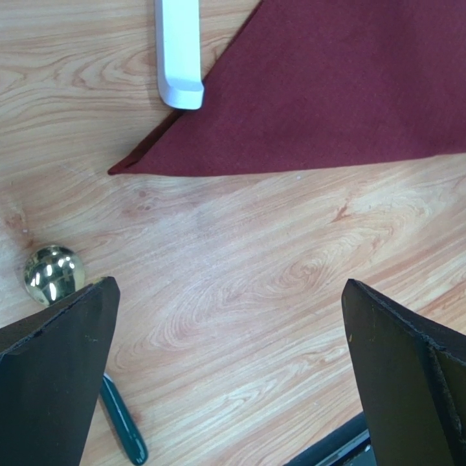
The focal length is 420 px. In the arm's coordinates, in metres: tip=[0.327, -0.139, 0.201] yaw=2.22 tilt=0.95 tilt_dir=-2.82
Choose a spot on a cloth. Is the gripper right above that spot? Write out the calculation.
Cloth: at (353, 81)
Going straight down, the gripper lands at: (128, 261)
Offset right in the image ≈ 0.215 m
Offset up in the image ≈ 0.172 m
Image right, in the arm's axes = (cos(yaw), sin(yaw)) = (cos(2.22), sin(2.22)) = (-0.605, 0.797)
Image up, in the arm's axes = (-sin(yaw), cos(yaw)) = (-0.797, -0.605)
Move = offset right × image right + offset up × image up = 0.215 × (-0.605, 0.797) + 0.172 × (-0.797, -0.605) = (-0.267, 0.067) m
Target = tip + move = (0.327, -0.139) + (-0.267, 0.067) = (0.060, -0.072) m
Length of the move = √((-0.267)² + 0.067²) = 0.275 m
Lined up (within 0.02 m)? 0.275 ≥ 0.02, so no
